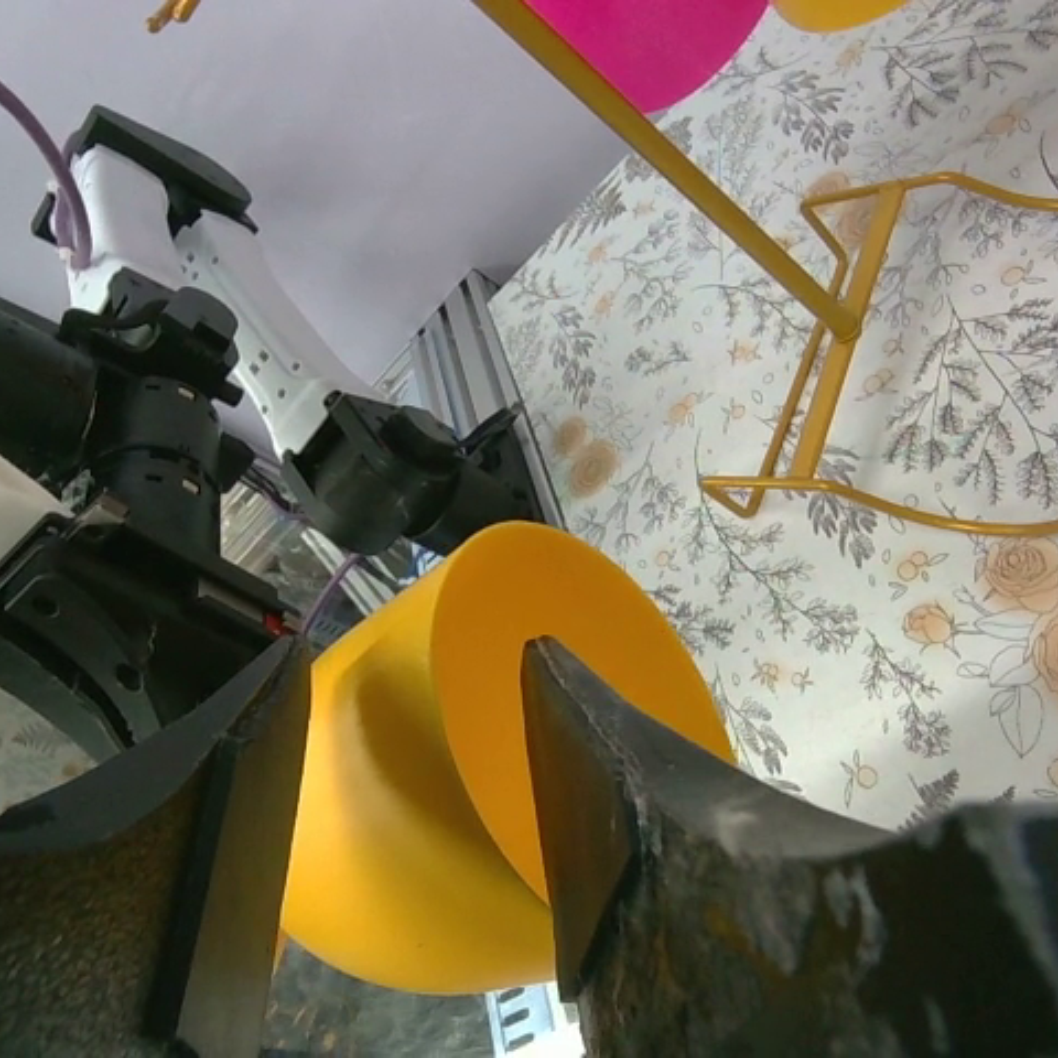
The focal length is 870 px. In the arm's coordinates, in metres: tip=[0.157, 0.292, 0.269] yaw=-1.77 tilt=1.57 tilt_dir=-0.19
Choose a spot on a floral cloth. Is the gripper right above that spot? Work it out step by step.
Floral cloth: at (900, 671)
Going straight down, the gripper lands at: (416, 646)
Error right in the image: about -0.006 m, ignoring height (the point only appears right of the landing spot because of the viewpoint)
Error up in the image: about 0.099 m, ignoring height (the point only appears below the landing spot because of the viewpoint)
Image right, in the arm's axes = (cos(yaw), sin(yaw)) = (cos(-1.77), sin(-1.77)) = (-0.198, -0.980)
Image up, in the arm's axes = (-sin(yaw), cos(yaw)) = (0.980, -0.198)
Move = error right * image right + error up * image up = -0.006 * (-0.198, -0.980) + 0.099 * (0.980, -0.198) = (0.098, -0.014) m
New position = tip + move = (0.157, 0.292) + (0.098, -0.014) = (0.255, 0.278) m
Length of the move = sqrt(0.098^2 + (-0.014)^2) = 0.099 m
Lined up (within 0.02 m)? 0.099 >= 0.02, so no
